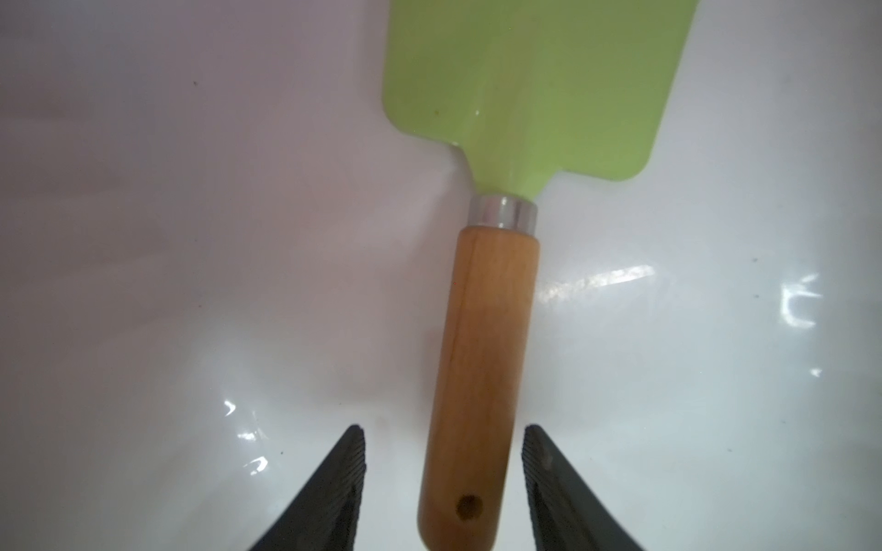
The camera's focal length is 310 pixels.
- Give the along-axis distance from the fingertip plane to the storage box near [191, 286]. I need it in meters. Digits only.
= 0.035
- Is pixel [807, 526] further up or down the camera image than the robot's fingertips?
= down
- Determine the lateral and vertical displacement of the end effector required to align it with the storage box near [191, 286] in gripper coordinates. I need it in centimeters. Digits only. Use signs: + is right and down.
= (-9.1, -3.3)
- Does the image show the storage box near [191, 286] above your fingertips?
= yes
